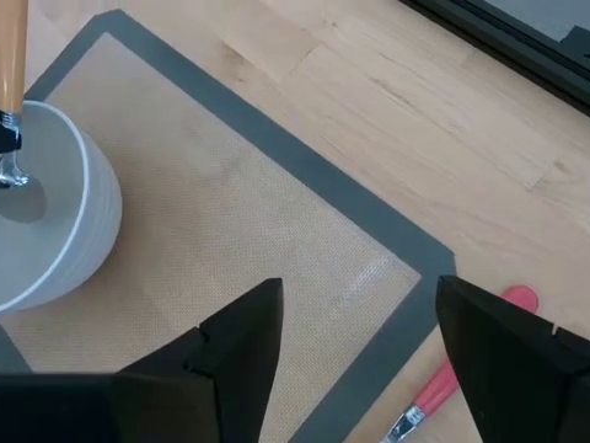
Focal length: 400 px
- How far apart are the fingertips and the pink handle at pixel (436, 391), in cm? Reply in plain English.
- 15.7 cm in a straight line.
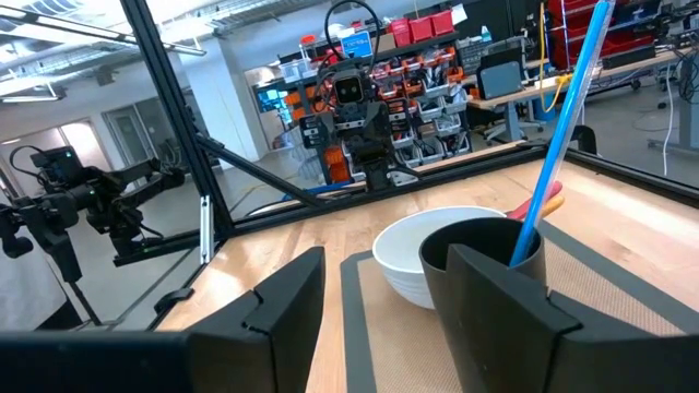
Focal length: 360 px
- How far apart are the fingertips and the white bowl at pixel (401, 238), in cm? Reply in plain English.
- 33.2 cm in a straight line.
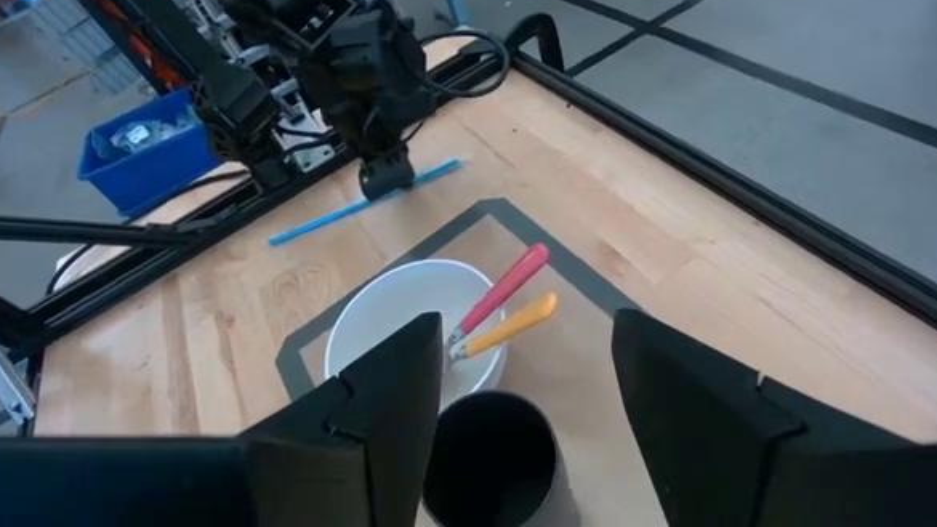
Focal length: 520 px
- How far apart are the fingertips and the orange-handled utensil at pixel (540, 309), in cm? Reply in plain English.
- 23.1 cm in a straight line.
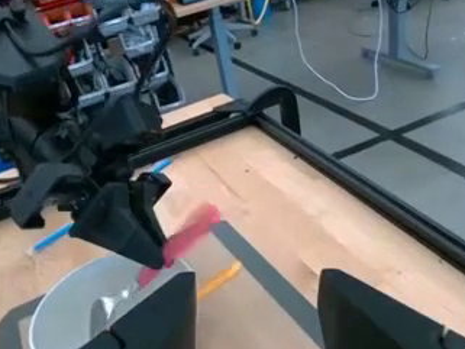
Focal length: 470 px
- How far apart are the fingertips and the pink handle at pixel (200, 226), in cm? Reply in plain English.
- 27.6 cm in a straight line.
